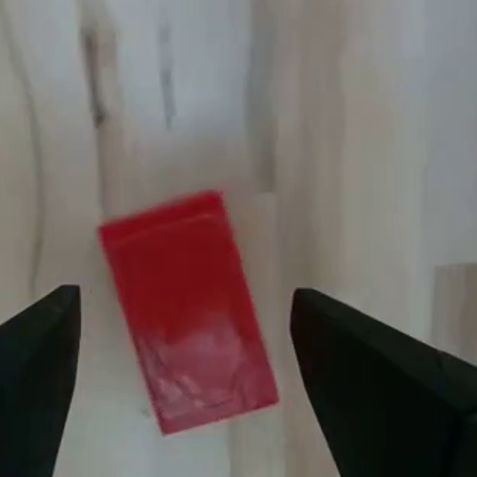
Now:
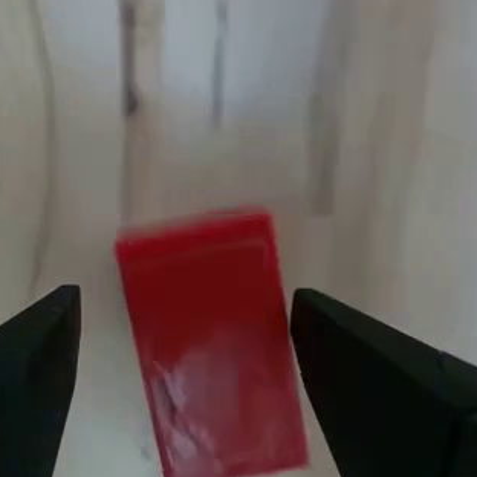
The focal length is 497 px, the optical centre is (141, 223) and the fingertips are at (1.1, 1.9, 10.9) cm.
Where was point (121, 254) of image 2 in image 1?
[102, 236]
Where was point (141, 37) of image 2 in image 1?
[101, 60]
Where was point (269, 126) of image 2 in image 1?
[217, 125]
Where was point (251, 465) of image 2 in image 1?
[228, 403]
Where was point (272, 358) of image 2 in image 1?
[235, 310]
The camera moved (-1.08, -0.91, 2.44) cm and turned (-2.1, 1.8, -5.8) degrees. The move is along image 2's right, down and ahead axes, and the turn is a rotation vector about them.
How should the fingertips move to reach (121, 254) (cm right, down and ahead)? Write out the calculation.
Same point in image 1: (102, 236)
Lens distortion: small
Without the rotation = (102, 236) rotated by (2.1, -1.8, 5.8) degrees = (86, 213)
Disparity in y = 213 - 254 = -41 px
Pixels from centre = 213 - 223 = -10 px
Depth = (focal length * move down - pixels from centre * move ahead) / disparity = (497 * (-0.91) - (-10) * 2.44) / (-41) = (-452.27 - (-24.4)) / (-41) = -427.87 / (-41) = 10.4 cm
Right of the camera = (x - centre x) * depth / focal length = (121 - 141) * 10.4 / 497 = -0.4 cm
Down from the camera = (y - centre y) * depth / focal length = (254 - 223) * 10.4 / 497 = 0.6 cm
Offset = (right, down, depth) - fingertips = (-0.4, 0.6, 10.4) - (1.1, 1.9, 10.9) = (-1.5, -1.3, -0.5) cm
Would closing now pinch that exact spot? maybe
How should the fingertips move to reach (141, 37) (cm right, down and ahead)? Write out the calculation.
Same point in image 1: (101, 60)
Lens distortion: small
Without the rotation = (101, 60) rotated by (2.1, -1.8, 5.8) degrees = (103, 35)
Disparity in x = 103 - 141 = -38 px
Pixels from centre = 103 - 141 = -38 px
Depth = (focal length * move right - pixels from centre * move ahead) / disparity = (497 * (-1.08) - (-38) * 2.44) / (-38) = (-536.76 - (-92.72)) / (-38) = -444.04 / (-38) = 11.7 cm
Right of the camera = (x - centre x) * depth / focal length = (141 - 141) * 11.7 / 497 = 0.0 cm
Down from the camera = (y - centre y) * depth / focal length = (37 - 223) * 11.7 / 497 = -4.4 cm
Offset = (right, down, depth) - fingertips = (0.0, -4.4, 11.7) - (1.1, 1.9, 10.9) = (-1.1, -6.3, 0.8) cm
Would closing now pinch that exact spot? no
